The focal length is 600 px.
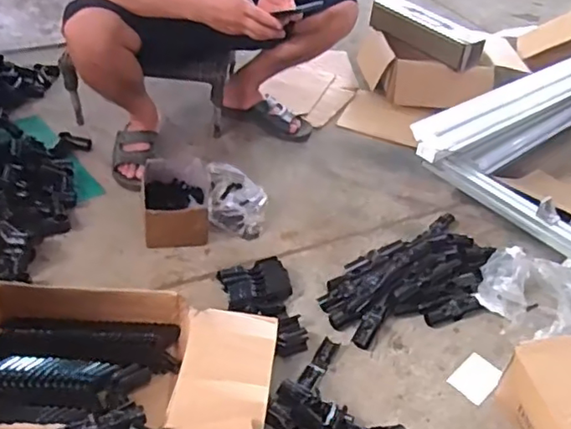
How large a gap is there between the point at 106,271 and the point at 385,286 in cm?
56.1

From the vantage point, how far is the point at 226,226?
1310 mm

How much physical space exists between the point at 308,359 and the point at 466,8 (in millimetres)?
1844

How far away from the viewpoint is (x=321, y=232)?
1367 mm

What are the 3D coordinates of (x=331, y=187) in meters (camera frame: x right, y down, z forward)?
(0.113, -0.068, 1.477)

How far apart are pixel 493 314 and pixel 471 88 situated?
83.0 centimetres

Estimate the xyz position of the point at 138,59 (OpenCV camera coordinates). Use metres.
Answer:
(-0.323, -0.339, 1.307)

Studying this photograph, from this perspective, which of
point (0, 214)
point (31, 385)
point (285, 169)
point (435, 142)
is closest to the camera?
point (31, 385)

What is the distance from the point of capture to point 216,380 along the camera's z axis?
2.857ft

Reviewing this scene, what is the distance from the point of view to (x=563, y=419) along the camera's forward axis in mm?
900

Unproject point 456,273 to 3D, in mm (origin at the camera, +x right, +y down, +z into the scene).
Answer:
(348, 120, 1210)

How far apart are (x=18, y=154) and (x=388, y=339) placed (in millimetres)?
943

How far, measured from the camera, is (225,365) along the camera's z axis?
896mm

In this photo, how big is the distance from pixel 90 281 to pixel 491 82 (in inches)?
50.28

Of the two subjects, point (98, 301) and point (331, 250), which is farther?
point (331, 250)

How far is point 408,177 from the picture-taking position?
1.523m

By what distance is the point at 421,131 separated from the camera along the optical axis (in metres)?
1.346

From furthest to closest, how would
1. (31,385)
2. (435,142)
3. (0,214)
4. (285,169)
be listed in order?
(285,169) > (435,142) > (0,214) > (31,385)

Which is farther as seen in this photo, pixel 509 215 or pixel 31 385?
pixel 509 215

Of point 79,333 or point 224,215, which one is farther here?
point 224,215

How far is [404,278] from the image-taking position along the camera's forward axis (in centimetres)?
117.3

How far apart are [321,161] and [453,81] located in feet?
1.772

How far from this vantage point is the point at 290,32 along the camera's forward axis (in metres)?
1.452
